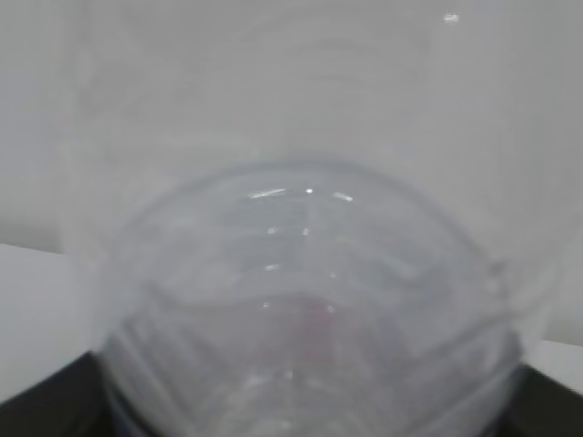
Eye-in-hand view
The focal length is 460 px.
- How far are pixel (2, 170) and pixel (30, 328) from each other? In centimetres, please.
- 9 centimetres
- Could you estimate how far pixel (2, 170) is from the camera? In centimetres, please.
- 24 centimetres
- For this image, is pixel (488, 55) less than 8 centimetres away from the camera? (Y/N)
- N
